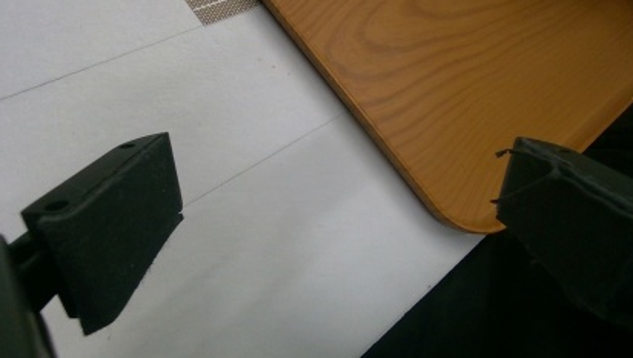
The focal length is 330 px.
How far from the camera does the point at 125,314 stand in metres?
0.140

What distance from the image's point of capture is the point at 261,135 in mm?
184

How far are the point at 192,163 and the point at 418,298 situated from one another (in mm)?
135

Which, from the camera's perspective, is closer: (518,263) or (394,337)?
(394,337)

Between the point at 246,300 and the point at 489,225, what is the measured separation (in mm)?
137

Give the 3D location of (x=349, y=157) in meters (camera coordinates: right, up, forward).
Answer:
(0.019, 0.012, 0.192)

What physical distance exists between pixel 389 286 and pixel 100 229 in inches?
5.57

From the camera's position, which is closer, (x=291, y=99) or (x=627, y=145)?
(x=291, y=99)

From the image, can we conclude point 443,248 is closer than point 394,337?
No

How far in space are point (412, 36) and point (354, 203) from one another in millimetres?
130

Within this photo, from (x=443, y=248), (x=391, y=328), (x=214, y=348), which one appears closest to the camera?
(x=214, y=348)

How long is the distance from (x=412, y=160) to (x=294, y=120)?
7.3cm

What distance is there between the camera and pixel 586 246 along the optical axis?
0.063 m

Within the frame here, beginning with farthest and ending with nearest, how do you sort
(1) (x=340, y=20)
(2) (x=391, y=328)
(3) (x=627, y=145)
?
(3) (x=627, y=145), (1) (x=340, y=20), (2) (x=391, y=328)

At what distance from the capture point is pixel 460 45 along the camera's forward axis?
23.7 cm

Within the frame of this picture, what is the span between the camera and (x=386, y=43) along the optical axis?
0.222m

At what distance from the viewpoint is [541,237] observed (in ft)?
0.243

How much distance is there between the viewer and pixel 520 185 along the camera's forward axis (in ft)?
0.263

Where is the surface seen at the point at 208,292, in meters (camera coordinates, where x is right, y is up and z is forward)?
(-0.049, -0.052, 0.151)

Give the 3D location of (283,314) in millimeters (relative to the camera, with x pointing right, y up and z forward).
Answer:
(-15, -63, 155)

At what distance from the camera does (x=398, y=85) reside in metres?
0.212

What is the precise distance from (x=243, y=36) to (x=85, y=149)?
0.358 ft

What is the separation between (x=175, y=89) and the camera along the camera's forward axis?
18.2 cm
